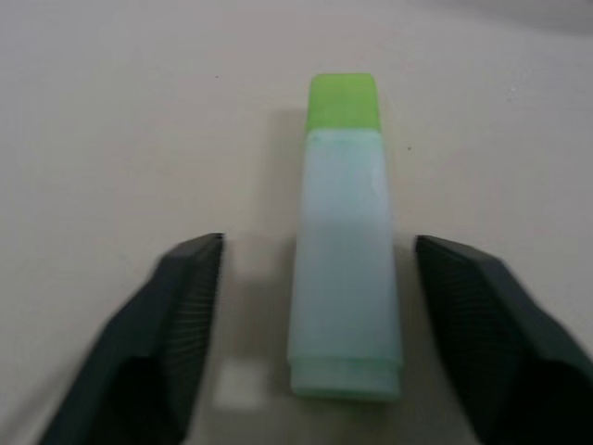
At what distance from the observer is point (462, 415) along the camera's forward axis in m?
0.080

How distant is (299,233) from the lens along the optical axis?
92mm

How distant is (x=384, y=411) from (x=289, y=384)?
2.2cm

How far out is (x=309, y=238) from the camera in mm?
89

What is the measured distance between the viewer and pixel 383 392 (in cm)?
7.3

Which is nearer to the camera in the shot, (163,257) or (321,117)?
(163,257)

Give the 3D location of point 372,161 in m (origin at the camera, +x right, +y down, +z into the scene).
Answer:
(0.021, -0.017, 0.100)

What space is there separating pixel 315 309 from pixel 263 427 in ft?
0.098

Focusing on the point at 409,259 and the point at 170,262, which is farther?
the point at 409,259

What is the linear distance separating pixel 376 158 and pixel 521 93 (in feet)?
0.283

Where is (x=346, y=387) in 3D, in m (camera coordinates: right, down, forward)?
(0.010, 0.033, 0.073)

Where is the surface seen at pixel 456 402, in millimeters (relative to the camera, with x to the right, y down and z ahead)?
(37, 41, 82)

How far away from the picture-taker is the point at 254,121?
13.5 cm

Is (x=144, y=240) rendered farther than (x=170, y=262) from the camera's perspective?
Yes

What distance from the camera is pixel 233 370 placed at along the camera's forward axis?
88mm

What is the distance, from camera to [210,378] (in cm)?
8.7

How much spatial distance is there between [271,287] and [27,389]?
0.064m

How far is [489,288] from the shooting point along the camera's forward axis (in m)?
0.067

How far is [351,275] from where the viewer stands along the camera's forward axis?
8.3cm

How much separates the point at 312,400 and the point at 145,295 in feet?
0.150

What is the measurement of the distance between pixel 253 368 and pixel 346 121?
0.072m
